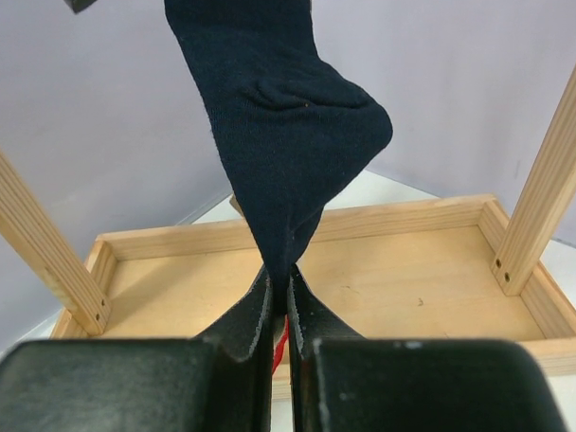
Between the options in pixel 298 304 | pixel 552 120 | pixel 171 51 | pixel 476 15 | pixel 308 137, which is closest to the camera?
pixel 298 304

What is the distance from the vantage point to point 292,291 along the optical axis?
0.369 ft

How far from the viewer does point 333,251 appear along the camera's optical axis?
52.7 centimetres

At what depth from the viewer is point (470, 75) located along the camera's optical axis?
48.8 cm

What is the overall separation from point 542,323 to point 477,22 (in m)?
0.361

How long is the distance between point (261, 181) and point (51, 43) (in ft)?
1.434

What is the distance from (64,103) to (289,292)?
1.564ft

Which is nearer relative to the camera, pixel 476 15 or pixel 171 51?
pixel 476 15

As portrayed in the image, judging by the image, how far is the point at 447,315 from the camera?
0.435m

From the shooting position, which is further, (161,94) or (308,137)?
(161,94)

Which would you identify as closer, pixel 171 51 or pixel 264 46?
pixel 264 46

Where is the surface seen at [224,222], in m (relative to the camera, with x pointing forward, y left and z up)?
(0.525, 0.091, -0.009)

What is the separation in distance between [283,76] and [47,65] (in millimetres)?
416

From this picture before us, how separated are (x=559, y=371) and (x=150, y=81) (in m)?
0.619

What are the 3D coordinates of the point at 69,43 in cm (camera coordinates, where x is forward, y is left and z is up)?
(44.0, 26.2, 20.7)

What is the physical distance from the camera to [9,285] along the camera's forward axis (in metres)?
0.485

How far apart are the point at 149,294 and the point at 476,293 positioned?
0.424 meters

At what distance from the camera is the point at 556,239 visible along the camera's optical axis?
0.529 meters

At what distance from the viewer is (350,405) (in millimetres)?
30

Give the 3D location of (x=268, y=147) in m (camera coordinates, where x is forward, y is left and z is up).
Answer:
(0.137, 0.007, 0.025)

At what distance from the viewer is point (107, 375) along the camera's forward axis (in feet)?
0.104

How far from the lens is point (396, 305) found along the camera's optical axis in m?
0.452

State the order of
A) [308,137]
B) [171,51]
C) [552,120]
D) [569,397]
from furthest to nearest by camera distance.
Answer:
[171,51], [569,397], [552,120], [308,137]
